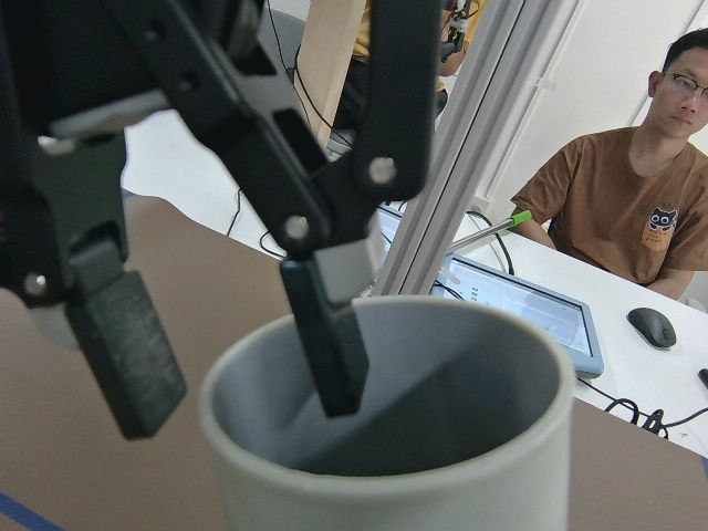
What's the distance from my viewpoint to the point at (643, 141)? 138.5 cm.
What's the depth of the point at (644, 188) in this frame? 139.4 cm.
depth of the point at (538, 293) 97.7 cm.
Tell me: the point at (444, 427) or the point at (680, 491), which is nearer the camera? The point at (444, 427).
